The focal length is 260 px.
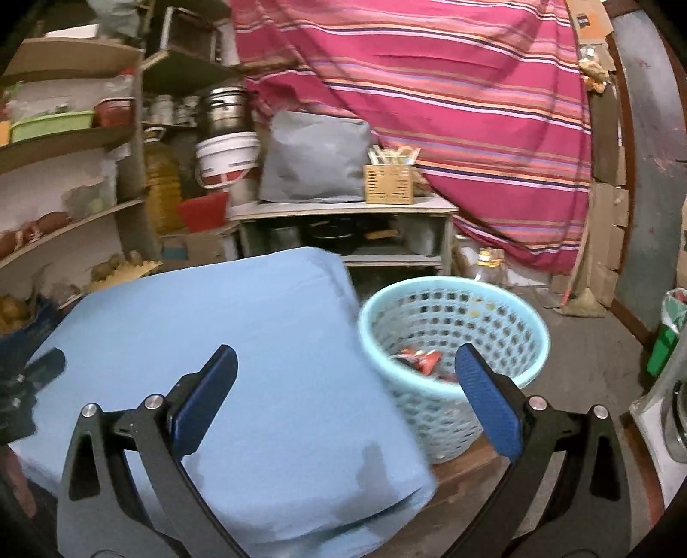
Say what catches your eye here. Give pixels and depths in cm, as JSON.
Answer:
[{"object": "blue basket", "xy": [532, 326], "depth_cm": 29.2}]

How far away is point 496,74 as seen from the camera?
0.82 metres

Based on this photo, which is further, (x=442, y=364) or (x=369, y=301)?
(x=442, y=364)

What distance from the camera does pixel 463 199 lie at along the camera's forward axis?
3.547 ft

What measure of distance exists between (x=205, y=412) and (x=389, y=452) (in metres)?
0.17

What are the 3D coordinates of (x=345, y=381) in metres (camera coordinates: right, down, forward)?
(0.003, 0.111, 0.257)

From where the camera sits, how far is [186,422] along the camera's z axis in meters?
0.06

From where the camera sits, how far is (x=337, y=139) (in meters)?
0.83

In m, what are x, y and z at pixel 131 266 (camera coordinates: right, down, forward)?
(-0.862, -0.027, 0.829)

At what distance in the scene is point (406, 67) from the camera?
886 millimetres

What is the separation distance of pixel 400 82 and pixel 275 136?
60.0 centimetres

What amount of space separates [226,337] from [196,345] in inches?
1.86

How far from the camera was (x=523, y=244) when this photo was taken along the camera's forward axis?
3.679ft

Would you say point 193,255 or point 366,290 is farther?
point 366,290

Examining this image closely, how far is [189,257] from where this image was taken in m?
0.86

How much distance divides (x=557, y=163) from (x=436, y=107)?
2.273ft

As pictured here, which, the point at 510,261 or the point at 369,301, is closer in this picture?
the point at 369,301

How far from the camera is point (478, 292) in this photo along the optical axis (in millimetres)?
394
